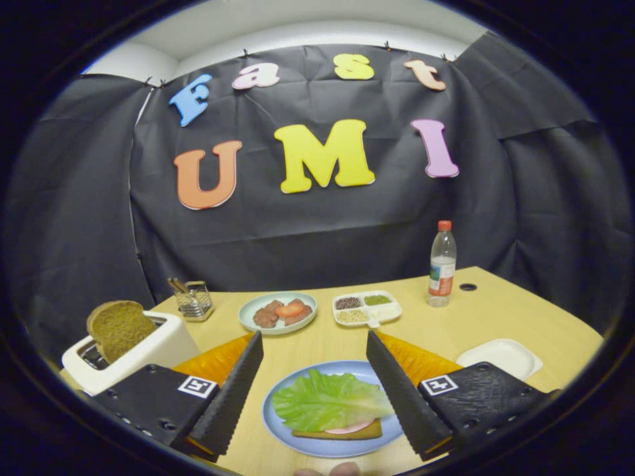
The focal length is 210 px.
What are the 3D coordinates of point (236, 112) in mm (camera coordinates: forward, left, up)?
(711, 351, 622)

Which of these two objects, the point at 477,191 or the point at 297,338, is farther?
the point at 477,191

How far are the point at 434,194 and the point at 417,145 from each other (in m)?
0.236

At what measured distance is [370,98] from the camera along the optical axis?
0.685m

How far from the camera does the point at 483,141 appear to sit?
2.059ft

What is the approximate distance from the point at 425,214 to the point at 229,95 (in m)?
1.052

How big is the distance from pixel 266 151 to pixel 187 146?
0.384 metres

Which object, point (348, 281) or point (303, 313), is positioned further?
point (348, 281)

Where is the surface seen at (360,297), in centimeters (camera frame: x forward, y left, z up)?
(54.6, -11.5, -18.5)

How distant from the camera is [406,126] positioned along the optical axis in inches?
27.36

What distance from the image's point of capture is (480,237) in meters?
0.724

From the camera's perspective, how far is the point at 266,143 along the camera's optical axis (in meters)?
0.740

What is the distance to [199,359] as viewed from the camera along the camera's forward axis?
3.38 inches

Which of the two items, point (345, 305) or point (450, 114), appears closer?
point (345, 305)

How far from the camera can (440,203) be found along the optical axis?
73.5 cm

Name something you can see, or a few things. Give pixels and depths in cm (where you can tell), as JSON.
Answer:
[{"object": "red cap", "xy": [444, 227], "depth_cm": 41.4}, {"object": "white toaster", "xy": [156, 350]}, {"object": "small wire holder", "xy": [195, 301]}, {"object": "wooden table", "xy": [487, 317], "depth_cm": 32.8}, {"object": "white tray", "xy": [503, 357]}, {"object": "blue plate", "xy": [284, 433]}]

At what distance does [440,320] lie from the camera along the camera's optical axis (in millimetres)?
377

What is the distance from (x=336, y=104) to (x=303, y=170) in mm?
367
